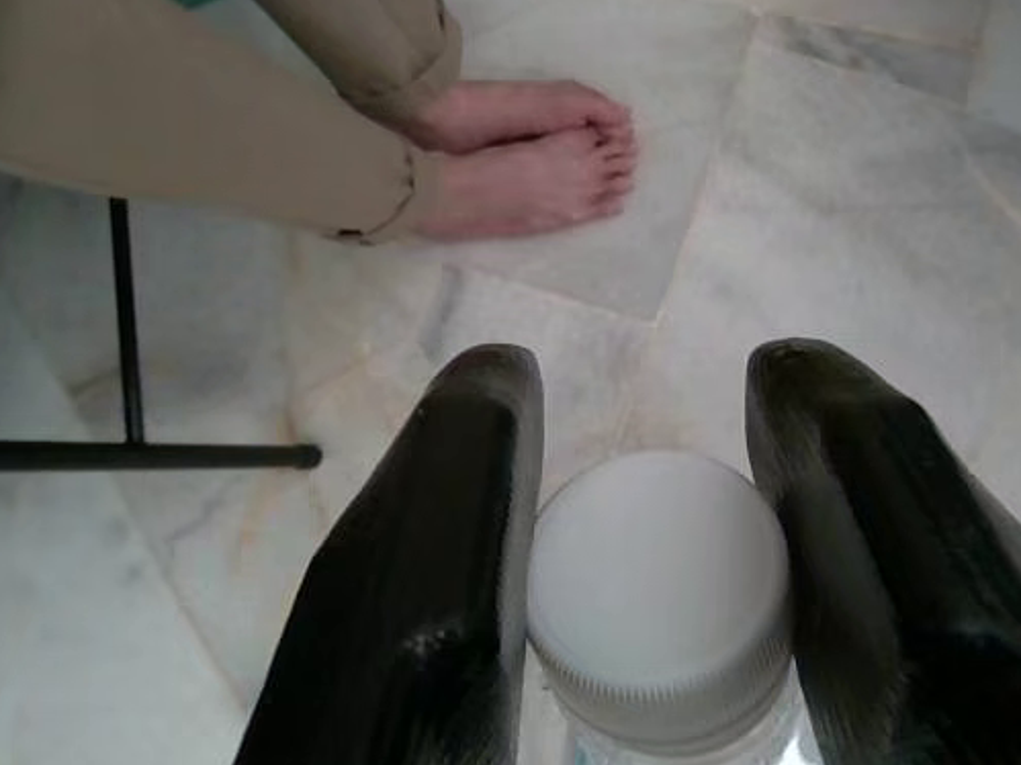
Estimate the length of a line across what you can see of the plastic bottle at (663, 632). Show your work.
Physical size ≈ 2.4 cm
Edge pixels: (535, 650), (791, 616)
Apparent size = √((791 − 535)² + (650 − 616)²) = 258 px
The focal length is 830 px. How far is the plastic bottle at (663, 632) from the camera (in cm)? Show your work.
Depth = focal length × physical size ÷ apparent size = 830 × 2.4 ÷ 258 = 7.7 cm
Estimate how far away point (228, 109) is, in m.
0.467
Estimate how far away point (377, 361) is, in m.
0.791
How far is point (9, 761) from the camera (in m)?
0.808
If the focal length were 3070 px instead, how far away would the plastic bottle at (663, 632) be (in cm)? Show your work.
Depth = focal length × physical size ÷ apparent size = 3070 × 2.4 ÷ 258 = 28.6 cm
